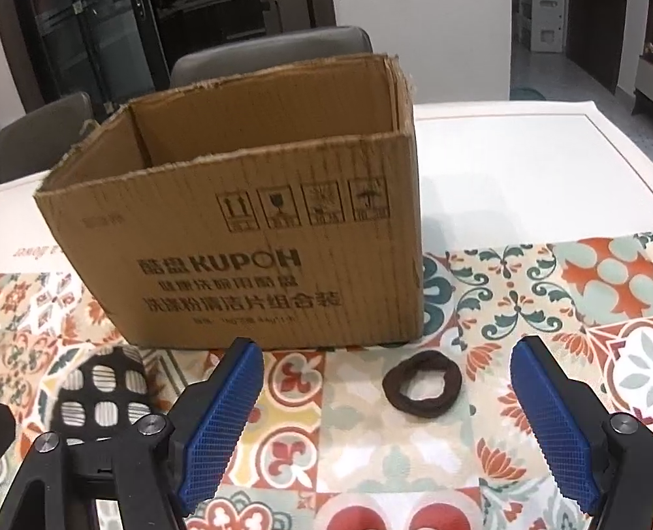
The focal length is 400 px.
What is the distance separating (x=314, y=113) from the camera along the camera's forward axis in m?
0.300

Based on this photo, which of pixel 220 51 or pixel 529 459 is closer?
pixel 529 459

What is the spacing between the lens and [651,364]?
7.94 inches

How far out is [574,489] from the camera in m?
0.063

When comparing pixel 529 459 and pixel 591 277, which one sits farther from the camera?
pixel 591 277

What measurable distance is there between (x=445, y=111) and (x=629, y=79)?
7.582ft

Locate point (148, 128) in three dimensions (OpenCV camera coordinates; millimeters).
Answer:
(-161, -115, 318)

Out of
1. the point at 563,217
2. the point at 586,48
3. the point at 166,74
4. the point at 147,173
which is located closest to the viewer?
the point at 147,173

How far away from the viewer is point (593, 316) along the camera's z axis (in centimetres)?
24.2

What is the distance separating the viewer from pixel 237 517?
0.655 feet

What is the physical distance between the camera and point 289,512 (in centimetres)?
19.9

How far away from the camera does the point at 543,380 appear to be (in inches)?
3.41

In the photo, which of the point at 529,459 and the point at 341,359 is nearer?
the point at 529,459

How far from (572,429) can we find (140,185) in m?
0.201

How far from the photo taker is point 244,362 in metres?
0.107

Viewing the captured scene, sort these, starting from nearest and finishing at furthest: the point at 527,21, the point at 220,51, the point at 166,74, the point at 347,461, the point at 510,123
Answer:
the point at 347,461, the point at 510,123, the point at 220,51, the point at 166,74, the point at 527,21

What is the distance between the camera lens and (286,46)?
1.903ft

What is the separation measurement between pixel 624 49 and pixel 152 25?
8.682ft

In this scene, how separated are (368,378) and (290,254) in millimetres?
101

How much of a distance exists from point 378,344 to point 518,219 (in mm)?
176

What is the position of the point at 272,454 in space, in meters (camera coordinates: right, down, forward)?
(-0.036, 0.116, 0.227)

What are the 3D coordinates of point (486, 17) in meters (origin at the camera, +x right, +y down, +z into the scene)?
(0.500, -0.811, 1.058)

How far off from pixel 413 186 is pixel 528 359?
0.338 feet
